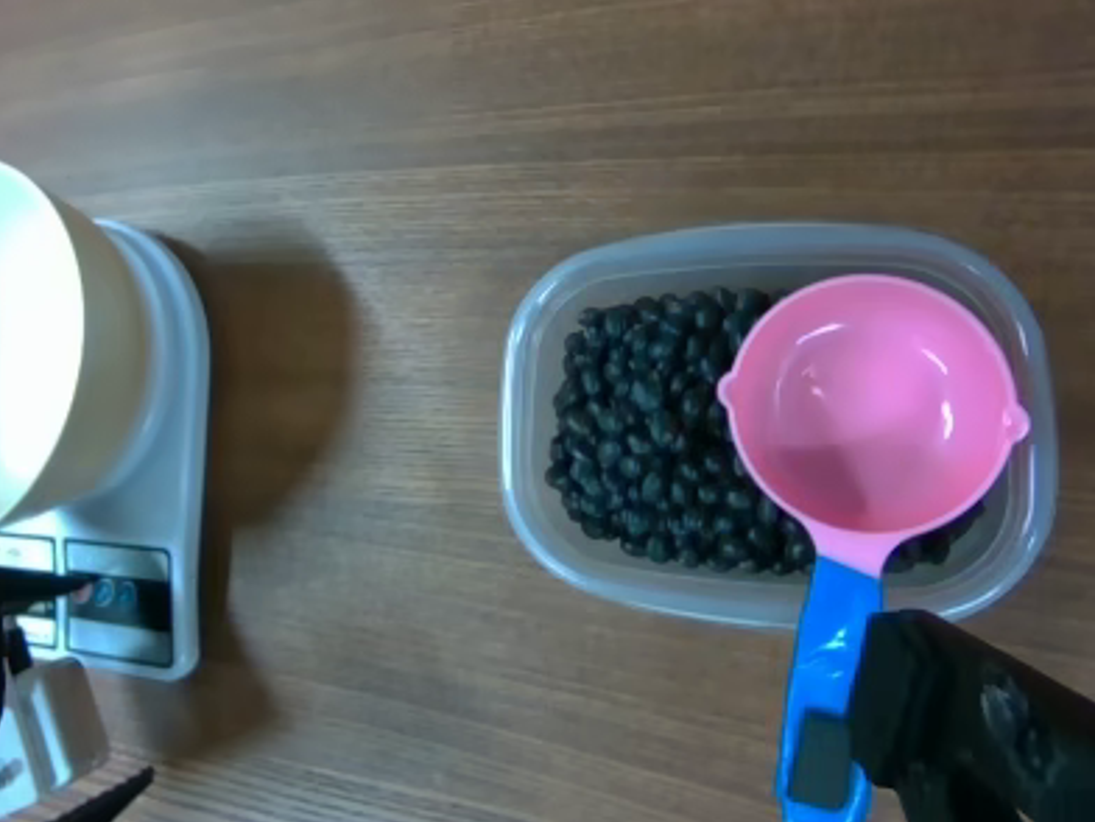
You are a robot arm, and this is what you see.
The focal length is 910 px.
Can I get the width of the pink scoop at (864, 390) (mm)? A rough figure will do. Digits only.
74
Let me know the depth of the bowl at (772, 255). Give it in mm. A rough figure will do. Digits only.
282
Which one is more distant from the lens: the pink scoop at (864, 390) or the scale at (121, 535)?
scale
